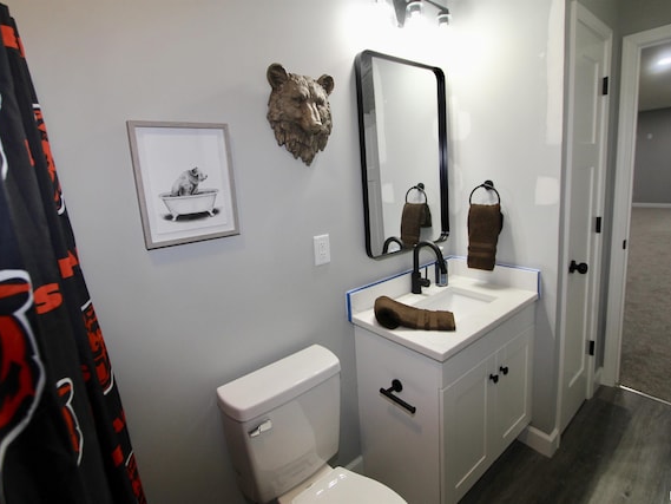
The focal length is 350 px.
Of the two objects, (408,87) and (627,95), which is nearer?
(408,87)

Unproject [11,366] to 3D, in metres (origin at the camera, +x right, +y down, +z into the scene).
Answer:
(-0.50, 0.18, 0.53)

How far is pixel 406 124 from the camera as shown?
5.68 feet

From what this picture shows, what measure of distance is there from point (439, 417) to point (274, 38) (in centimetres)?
150

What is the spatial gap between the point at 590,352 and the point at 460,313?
1.08 m

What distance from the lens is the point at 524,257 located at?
5.88ft

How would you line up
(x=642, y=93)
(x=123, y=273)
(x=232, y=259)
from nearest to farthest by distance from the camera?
1. (x=123, y=273)
2. (x=232, y=259)
3. (x=642, y=93)

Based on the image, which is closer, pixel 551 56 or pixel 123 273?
pixel 123 273

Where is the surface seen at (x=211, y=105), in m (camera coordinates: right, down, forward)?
(-0.40, -0.47, 1.12)

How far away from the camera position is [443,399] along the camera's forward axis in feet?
4.14

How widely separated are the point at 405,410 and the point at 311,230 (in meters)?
0.83

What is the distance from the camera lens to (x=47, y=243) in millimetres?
657

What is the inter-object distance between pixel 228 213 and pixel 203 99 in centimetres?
37

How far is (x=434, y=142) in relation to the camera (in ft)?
6.20

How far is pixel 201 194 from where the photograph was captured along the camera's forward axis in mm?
1111

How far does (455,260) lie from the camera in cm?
205

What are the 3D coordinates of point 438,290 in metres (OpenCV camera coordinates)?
(0.54, 0.20, 1.82)

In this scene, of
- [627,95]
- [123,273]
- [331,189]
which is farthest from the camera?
[627,95]

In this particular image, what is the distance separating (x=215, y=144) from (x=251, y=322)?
2.11 ft

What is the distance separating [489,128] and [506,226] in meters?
0.51

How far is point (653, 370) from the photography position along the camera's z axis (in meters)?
2.45

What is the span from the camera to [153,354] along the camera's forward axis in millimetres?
1093

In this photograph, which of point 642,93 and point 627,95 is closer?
point 627,95
